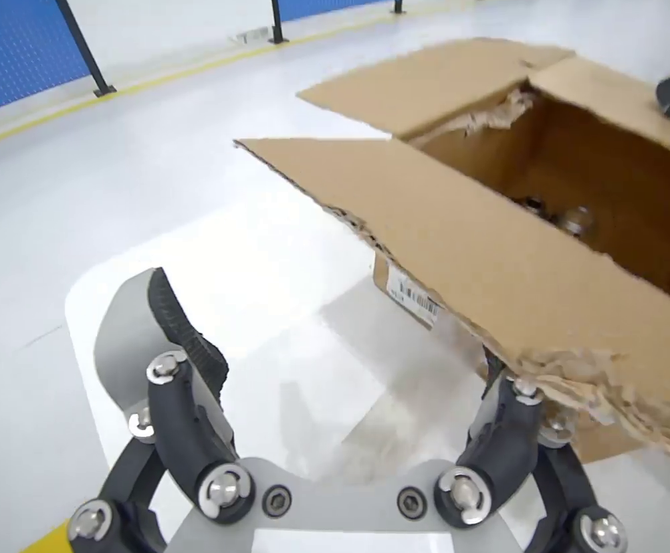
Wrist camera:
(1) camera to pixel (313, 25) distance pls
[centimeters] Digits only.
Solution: 287.4
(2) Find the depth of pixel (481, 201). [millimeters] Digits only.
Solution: 179
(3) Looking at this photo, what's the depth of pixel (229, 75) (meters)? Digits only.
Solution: 2.275
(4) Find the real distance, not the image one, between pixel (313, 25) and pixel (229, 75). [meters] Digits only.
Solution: 1.186
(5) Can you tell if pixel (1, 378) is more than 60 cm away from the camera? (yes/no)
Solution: yes
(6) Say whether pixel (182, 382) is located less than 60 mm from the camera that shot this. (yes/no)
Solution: no
